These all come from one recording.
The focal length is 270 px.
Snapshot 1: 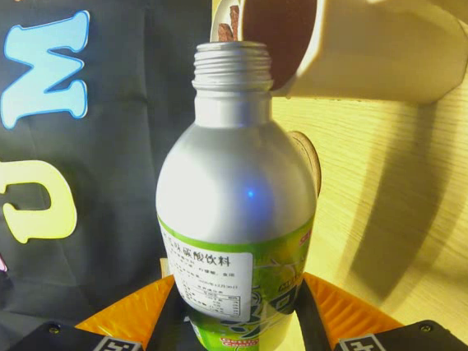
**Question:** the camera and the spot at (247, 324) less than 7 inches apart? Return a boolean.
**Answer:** true

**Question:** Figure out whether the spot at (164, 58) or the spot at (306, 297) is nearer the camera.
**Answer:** the spot at (306, 297)

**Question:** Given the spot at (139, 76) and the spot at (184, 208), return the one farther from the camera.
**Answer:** the spot at (139, 76)

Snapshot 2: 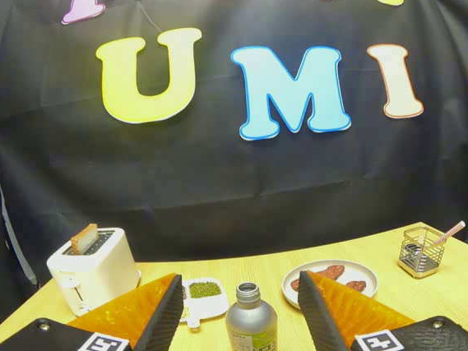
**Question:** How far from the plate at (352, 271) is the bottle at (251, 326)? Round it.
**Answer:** 15 inches

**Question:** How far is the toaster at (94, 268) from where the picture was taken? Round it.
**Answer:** 16 inches

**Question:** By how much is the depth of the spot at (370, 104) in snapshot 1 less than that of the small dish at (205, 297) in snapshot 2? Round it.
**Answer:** 12 inches

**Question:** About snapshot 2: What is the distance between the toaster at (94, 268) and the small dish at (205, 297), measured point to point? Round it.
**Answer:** 9 inches

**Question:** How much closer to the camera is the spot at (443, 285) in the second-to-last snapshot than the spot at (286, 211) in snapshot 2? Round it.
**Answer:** 24 inches

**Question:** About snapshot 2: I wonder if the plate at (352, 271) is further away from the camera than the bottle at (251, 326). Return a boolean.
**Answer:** true

